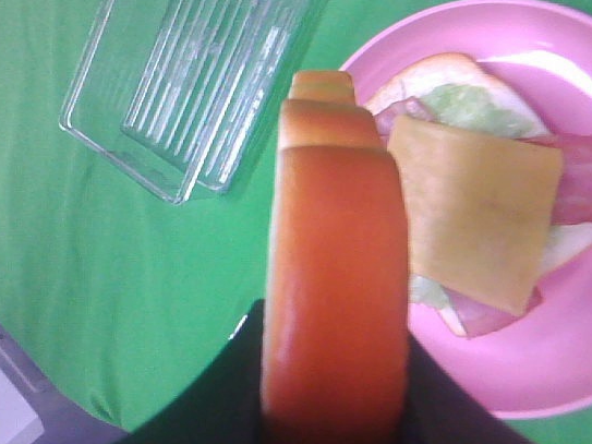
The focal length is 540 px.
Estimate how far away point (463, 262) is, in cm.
27.2
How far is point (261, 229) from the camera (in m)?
0.368
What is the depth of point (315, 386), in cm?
6.9
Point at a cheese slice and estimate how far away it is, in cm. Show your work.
Position in the image: (480, 191)
Opposite edges: (447, 286), (480, 134)
Apparent size = sqrt((480 - 447)^2 + (286 - 134)^2) = 156 px
Actual size: about 7.8 cm
Distance from the camera = focal length * actual size / apparent size = 540 * 7.8 / 156 = 27.0 cm
